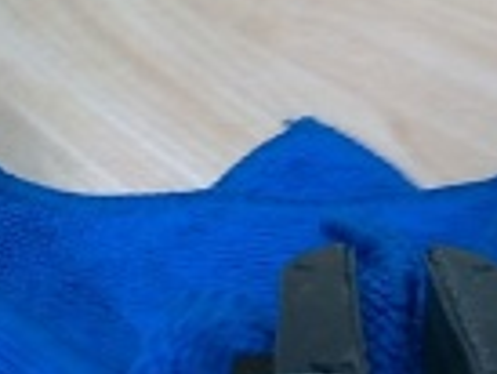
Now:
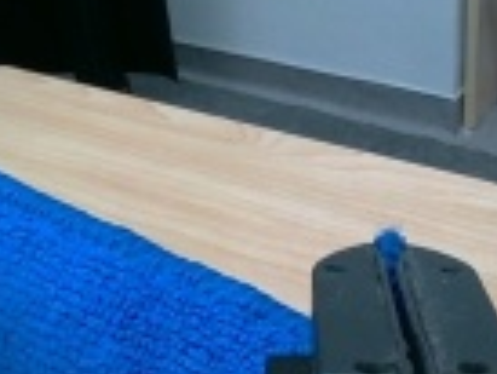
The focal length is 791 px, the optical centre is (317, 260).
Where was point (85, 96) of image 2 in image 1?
out of view
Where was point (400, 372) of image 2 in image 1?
on the gripper
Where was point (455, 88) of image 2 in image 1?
out of view
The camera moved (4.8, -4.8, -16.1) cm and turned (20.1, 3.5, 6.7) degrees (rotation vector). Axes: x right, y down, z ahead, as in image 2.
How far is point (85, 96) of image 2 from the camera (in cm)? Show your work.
Match in image 1: out of view, so can't triangulate
Estimated depth: about 61.7 cm
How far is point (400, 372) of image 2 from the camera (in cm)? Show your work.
Match in image 1: it moves with the camera, so can't triangulate
Estimated depth: about 7.9 cm
